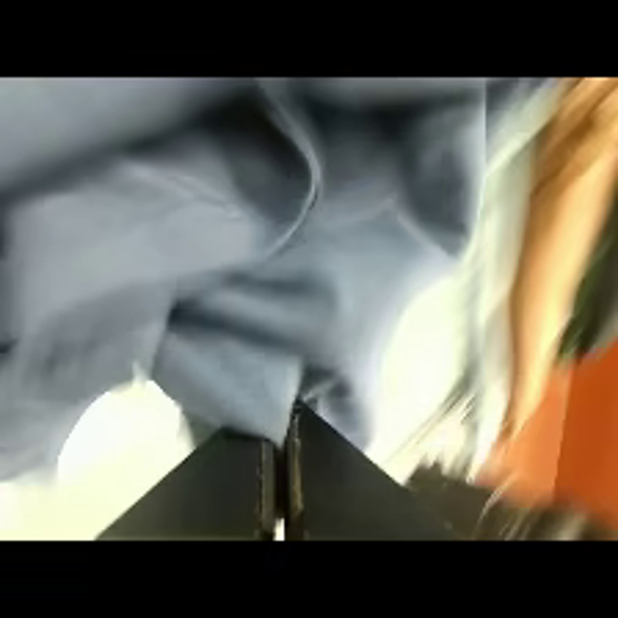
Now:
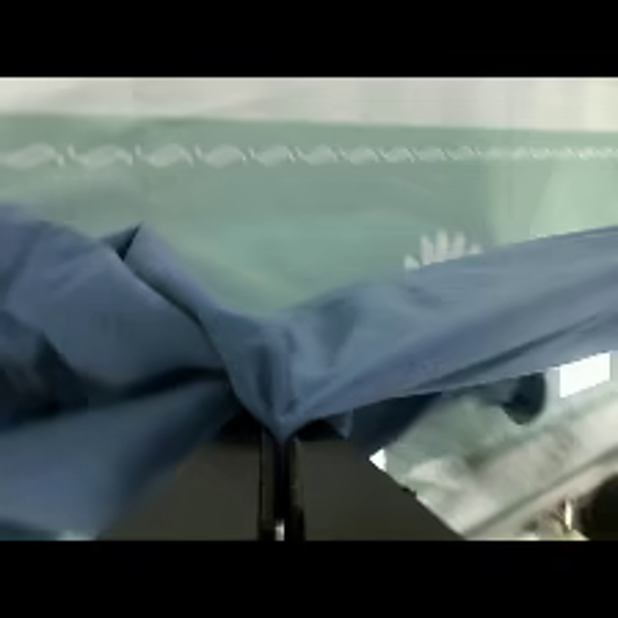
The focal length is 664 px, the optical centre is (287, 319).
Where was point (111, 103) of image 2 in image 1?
out of view
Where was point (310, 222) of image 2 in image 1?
out of view
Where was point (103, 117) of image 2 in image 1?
out of view
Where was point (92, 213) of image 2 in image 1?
out of view
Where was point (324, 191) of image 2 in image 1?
out of view
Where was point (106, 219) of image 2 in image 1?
out of view
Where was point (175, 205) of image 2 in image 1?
out of view
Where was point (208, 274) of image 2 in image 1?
out of view
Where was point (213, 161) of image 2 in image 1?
out of view
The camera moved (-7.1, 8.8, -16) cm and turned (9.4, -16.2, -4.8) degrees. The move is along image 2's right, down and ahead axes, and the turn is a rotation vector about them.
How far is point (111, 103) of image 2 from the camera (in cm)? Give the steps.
Match in image 1: out of view, so can't triangulate
Estimated depth ≈ 33.5 cm
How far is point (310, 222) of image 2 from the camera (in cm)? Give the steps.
Match in image 1: out of view, so can't triangulate
Estimated depth ≈ 41.8 cm
